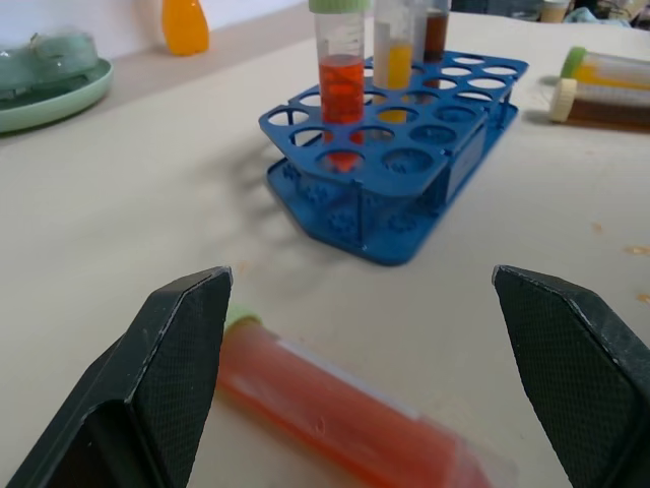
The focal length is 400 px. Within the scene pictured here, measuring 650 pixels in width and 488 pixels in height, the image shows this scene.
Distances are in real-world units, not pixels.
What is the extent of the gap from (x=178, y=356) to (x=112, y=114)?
42.0cm

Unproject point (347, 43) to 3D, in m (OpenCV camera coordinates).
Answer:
(0.013, -0.114, 0.226)

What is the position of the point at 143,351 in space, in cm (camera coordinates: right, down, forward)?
(-2.8, 1.7, 6.2)

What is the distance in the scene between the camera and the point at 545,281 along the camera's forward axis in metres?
0.08

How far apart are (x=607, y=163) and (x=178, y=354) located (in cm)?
33.3

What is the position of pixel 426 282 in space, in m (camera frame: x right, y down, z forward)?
(0.051, 0.019, 0.204)

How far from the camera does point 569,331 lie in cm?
7.1

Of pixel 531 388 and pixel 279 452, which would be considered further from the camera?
pixel 279 452

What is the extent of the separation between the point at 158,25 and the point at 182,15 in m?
0.10

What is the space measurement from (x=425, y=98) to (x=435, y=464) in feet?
0.83

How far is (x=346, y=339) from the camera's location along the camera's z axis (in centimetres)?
17.8

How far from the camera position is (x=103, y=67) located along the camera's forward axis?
0.47m

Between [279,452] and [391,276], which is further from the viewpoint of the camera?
[391,276]

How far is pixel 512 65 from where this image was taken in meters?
0.33

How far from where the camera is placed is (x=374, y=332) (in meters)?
0.18

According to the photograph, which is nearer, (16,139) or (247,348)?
(247,348)

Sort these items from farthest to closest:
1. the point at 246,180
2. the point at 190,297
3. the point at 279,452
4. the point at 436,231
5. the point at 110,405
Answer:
1. the point at 246,180
2. the point at 436,231
3. the point at 279,452
4. the point at 190,297
5. the point at 110,405

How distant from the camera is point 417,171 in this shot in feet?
0.71

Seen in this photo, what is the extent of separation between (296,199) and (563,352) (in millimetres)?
208

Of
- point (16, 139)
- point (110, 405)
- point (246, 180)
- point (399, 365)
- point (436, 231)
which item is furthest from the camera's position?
point (16, 139)

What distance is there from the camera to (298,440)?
142mm

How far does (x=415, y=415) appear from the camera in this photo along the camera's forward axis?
0.13 m

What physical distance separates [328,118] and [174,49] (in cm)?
42.8
